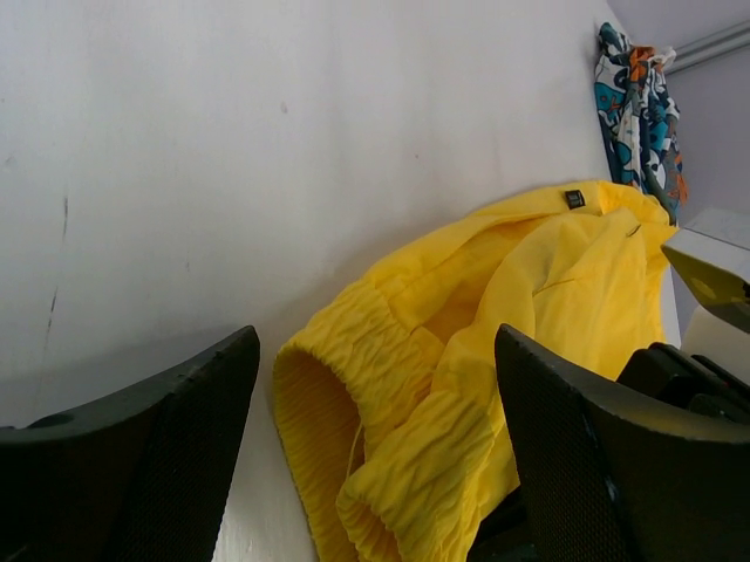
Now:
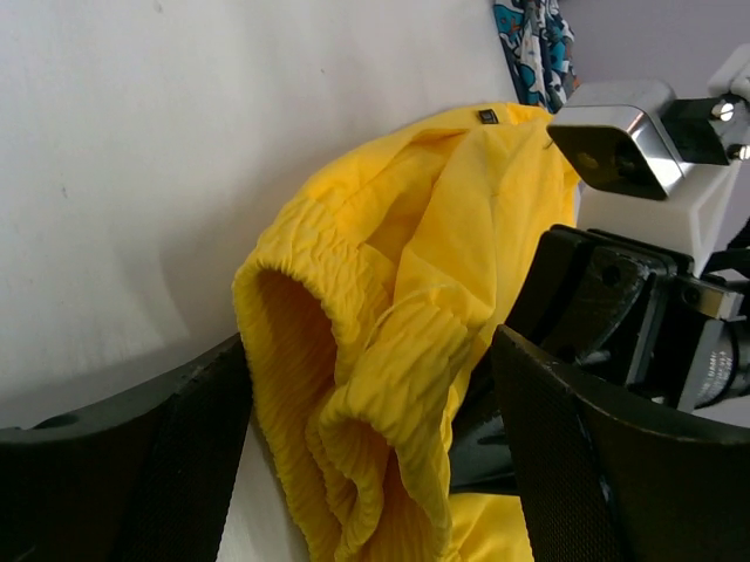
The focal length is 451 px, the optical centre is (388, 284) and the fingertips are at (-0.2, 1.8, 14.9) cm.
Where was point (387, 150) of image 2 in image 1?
[456, 238]
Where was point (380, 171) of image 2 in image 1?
[445, 259]
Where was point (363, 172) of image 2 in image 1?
[428, 260]
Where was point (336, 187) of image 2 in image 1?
[399, 273]
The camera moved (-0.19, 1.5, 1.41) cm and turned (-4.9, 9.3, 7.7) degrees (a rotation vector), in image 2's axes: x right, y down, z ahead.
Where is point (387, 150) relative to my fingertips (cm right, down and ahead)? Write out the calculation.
Match in image 1: (456, 238)
Lens distortion: small
Corrected for the turn = (456, 238) rotated by (4.9, -9.3, -7.7) degrees = (373, 195)
Disparity in y = 195 − 150 = 45 px
Pixels from centre = 195 − 284 = -89 px
Depth = (focal length × move down − pixels from centre × move ahead) / disparity = (451 × 1.5 − (-89) × 1.41) / 45 = (676.5 − (-125.49)) / 45 = 801.99 / 45 = 17.8 cm
Right of the camera = (x − centre x) × depth / focal length = (387 − 388) × 17.8 / 451 = 0.0 cm
Down from the camera = (y − centre y) × depth / focal length = (150 − 284) × 17.8 / 451 = -5.3 cm
Offset = (right, down, depth) − fingertips = (0.0, -5.3, 17.8) − (-0.2, 1.8, 14.9) = (0.2, -7.1, 2.9) cm
Between the fingers? no
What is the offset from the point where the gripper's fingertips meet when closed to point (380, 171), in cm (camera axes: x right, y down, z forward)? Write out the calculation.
Match in image 1: (445, 259)
Lens distortion: small
Corrected for the turn = (445, 259) rotated by (4.9, -9.3, -7.7) degrees = (365, 218)
Disparity in y = 218 − 171 = 47 px
Pixels from centre = 218 − 284 = -66 px
Depth = (focal length × move down − pixels from centre × move ahead) / disparity = (451 × 1.5 − (-66) × 1.41) / 47 = (676.5 − (-93.06)) / 47 = 769.56 / 47 = 16.4 cm
Right of the camera = (x − centre x) × depth / focal length = (380 − 388) × 16.4 / 451 = -0.3 cm
Down from the camera = (y − centre y) × depth / focal length = (171 − 284) × 16.4 / 451 = -4.1 cm
Offset = (right, down, depth) − fingertips = (-0.3, -4.1, 16.4) − (-0.2, 1.8, 14.9) = (-0.1, -5.9, 1.5) cm
Between the fingers? no
